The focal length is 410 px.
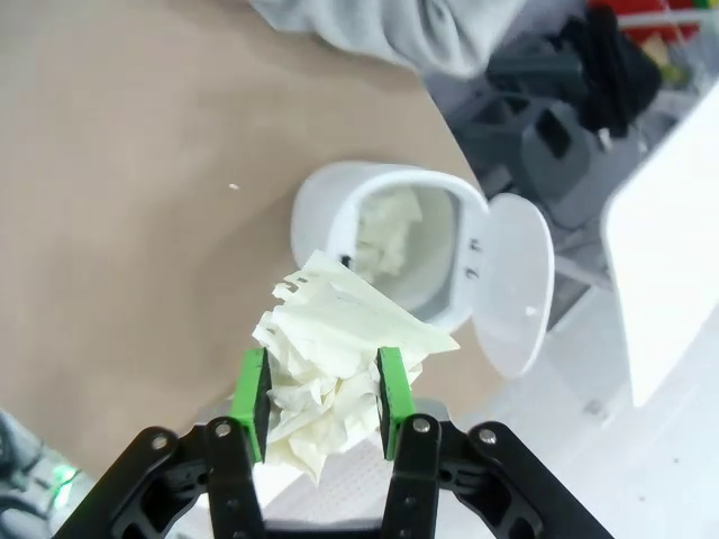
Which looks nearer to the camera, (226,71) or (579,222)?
(226,71)

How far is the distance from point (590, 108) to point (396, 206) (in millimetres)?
1075

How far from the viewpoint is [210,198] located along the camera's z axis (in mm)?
353

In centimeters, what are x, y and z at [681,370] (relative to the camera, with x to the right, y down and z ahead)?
(127.0, 36.5, 122.7)

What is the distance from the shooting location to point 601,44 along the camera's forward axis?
0.906m

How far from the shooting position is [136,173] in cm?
32.2

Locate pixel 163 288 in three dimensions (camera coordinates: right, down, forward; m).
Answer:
(-0.190, 0.010, 0.363)

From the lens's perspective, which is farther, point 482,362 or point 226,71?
point 482,362

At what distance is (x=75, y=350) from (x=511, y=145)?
1097 mm

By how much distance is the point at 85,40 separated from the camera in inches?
10.36

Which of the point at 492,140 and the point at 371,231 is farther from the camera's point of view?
the point at 492,140

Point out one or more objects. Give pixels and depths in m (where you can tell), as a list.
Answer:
- open white bin [316, 207]
- crumpled wad [338, 320]: 0.144 m

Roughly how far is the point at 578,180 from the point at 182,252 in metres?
1.177

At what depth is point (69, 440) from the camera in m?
0.369

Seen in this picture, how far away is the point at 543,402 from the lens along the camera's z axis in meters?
1.550

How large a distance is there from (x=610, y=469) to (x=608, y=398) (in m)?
0.317

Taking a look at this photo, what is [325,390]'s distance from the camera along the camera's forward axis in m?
0.139

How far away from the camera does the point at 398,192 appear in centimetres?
35.5
